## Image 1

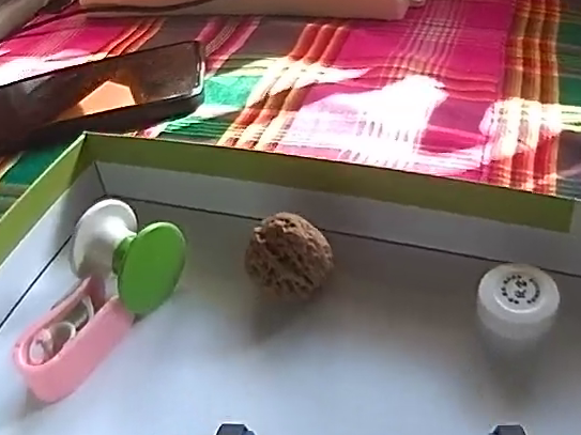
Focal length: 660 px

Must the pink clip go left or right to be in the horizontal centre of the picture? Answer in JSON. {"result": "right"}
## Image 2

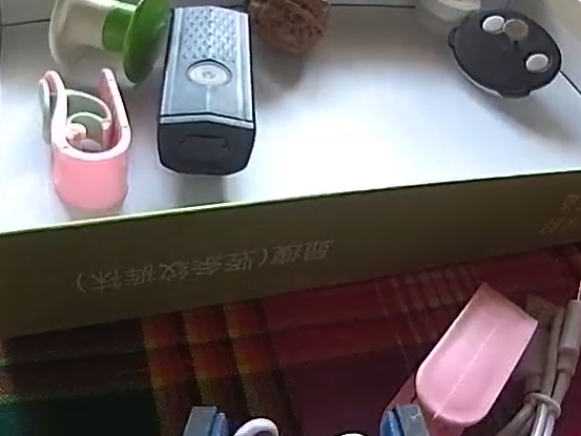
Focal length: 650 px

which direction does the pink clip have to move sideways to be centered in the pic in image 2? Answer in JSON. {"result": "left"}
